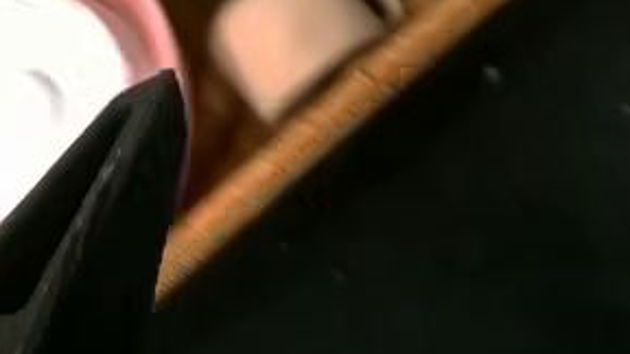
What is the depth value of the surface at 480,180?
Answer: 11.2 inches
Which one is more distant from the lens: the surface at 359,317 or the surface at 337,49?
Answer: the surface at 359,317
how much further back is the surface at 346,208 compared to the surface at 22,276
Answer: 8.2 inches
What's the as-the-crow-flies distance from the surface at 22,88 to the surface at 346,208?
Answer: 5.1 inches
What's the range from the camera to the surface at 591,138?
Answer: 10.9 inches
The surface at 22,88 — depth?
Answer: 10.0 inches
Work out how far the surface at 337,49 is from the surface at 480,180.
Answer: 3.5 inches
